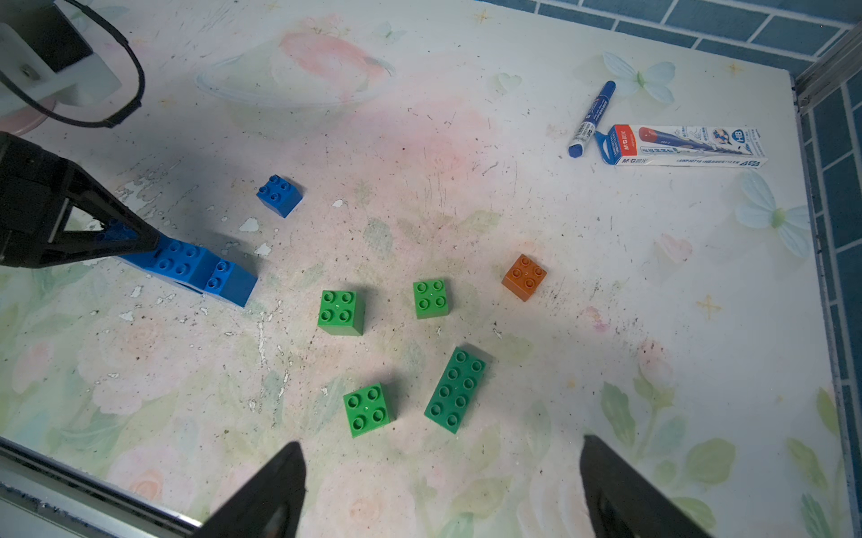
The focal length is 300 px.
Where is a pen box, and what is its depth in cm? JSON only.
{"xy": [685, 145], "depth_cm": 37.0}
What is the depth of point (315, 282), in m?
0.321
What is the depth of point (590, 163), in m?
0.376
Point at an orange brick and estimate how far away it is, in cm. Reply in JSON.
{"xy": [525, 276], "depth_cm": 30.4}
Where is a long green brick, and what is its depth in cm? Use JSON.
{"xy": [456, 390], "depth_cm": 26.8}
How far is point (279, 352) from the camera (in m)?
0.296
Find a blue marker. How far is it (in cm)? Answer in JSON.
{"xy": [591, 119], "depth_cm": 37.1}
